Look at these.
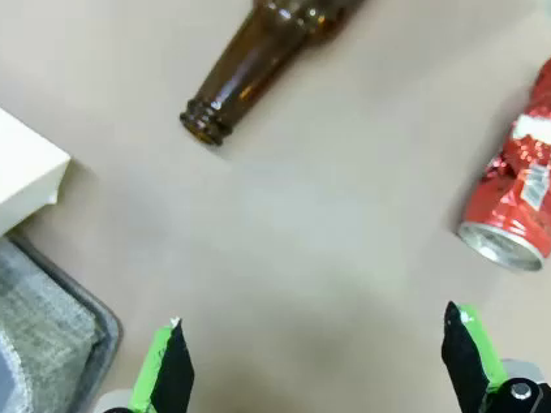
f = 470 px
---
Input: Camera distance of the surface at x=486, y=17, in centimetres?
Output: Depth: 28.0 cm.
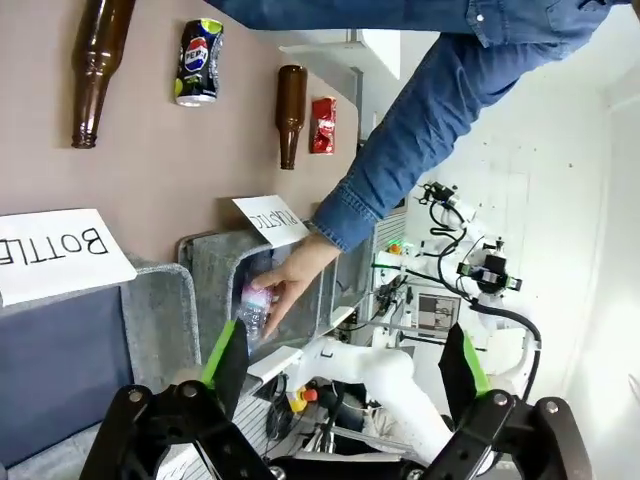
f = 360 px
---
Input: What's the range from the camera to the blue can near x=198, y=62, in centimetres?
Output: About 39.0 cm from the camera.
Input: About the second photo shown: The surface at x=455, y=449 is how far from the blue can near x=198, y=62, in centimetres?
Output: roughly 45.6 cm
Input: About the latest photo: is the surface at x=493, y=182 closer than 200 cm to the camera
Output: No.
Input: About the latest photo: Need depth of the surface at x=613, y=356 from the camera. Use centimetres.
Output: It's about 221.5 cm away.
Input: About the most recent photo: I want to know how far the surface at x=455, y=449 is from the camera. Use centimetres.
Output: 7.8 cm or so.
